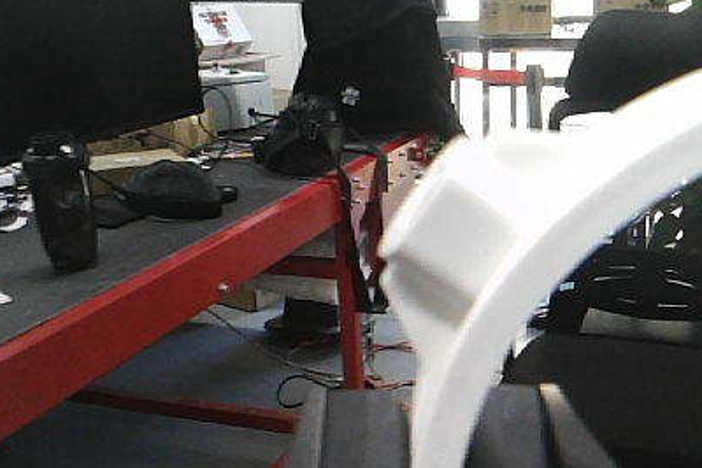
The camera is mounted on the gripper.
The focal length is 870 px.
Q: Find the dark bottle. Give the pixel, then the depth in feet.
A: (62,202), 4 feet
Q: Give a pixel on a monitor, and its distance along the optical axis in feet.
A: (83,51), 5 feet
